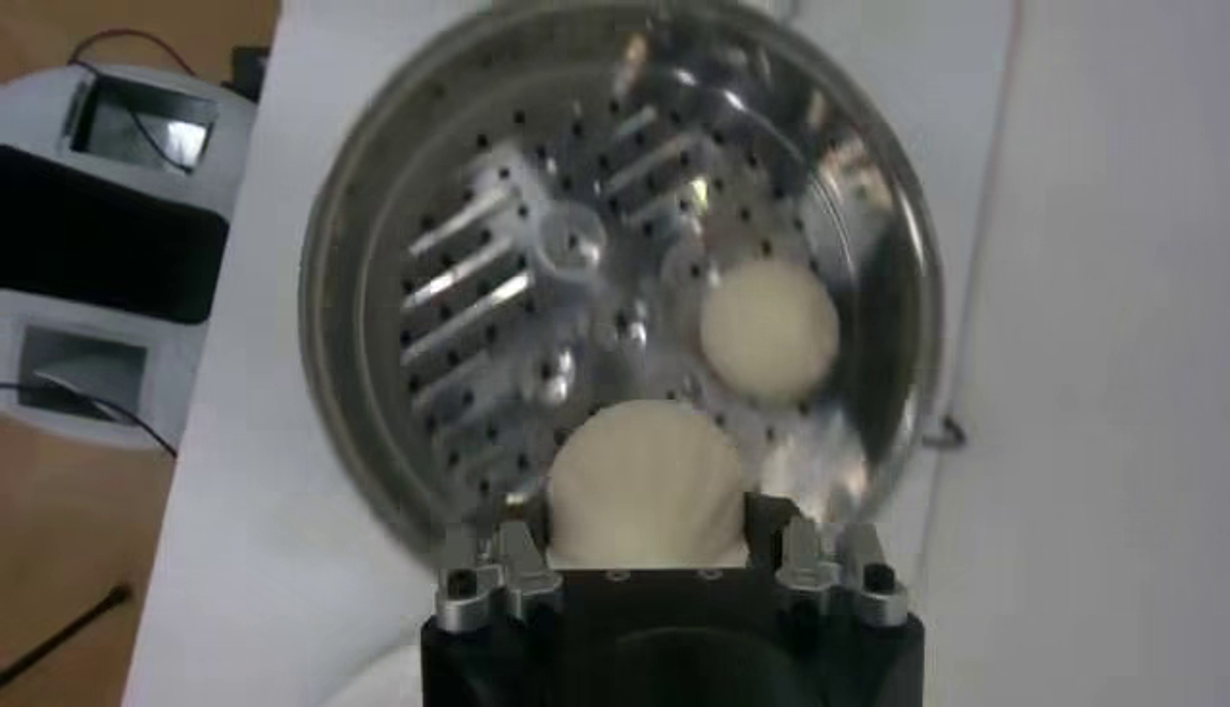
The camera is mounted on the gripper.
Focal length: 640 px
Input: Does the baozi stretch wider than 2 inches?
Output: Yep
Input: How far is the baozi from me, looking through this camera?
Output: Roughly 12 inches
